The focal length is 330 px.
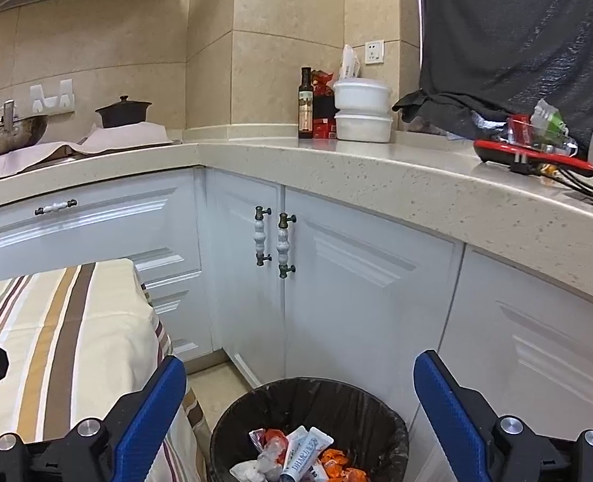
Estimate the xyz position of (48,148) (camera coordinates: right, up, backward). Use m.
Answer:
(-0.645, 0.260, -0.656)

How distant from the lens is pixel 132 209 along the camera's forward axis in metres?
0.782

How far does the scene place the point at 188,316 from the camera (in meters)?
0.975

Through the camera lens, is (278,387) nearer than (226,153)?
Yes

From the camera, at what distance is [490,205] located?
24.4 cm

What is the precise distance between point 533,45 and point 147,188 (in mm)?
1103

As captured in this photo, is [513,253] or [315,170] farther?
[315,170]

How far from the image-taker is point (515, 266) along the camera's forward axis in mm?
257

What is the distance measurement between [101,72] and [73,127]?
0.821 ft

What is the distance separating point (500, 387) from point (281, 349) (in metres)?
0.490

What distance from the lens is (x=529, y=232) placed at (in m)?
0.215

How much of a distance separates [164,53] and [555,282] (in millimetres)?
1484

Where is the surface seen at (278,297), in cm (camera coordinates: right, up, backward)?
(-3.7, -11.4, -65.4)

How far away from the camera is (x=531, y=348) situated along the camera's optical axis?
246 mm

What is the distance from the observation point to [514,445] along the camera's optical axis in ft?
0.188

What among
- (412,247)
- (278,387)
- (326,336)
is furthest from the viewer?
(326,336)

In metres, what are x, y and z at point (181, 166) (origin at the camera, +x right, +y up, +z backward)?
(-0.304, 0.203, -0.825)

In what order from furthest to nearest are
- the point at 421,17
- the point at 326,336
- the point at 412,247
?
the point at 421,17 > the point at 326,336 > the point at 412,247

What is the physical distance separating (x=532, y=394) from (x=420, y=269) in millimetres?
194

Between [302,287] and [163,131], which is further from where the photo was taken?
[163,131]

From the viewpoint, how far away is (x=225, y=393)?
0.976 meters

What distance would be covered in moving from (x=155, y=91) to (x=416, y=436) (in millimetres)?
1440

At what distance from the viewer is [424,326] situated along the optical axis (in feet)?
1.196
